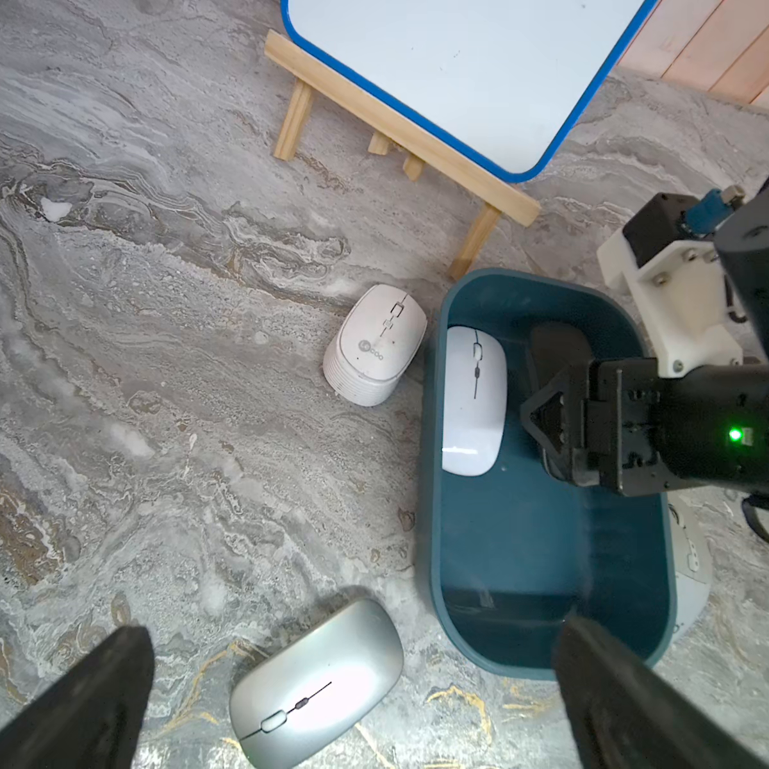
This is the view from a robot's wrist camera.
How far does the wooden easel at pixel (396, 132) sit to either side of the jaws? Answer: 2.8 cm to the right
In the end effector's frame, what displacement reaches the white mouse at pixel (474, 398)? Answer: 8.4 cm to the right / 5.7 cm down / 21.1 cm forward
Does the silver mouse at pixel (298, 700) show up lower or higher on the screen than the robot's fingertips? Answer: lower
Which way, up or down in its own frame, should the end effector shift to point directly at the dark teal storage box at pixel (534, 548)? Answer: down
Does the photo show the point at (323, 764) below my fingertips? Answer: yes
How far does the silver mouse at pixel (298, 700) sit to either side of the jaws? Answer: 3.4 cm to the left
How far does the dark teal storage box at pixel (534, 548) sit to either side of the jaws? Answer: 13.2 cm to the right
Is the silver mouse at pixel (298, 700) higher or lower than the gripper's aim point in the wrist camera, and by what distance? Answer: 18.2 cm down
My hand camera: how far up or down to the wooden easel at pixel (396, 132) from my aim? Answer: 10.2 cm up
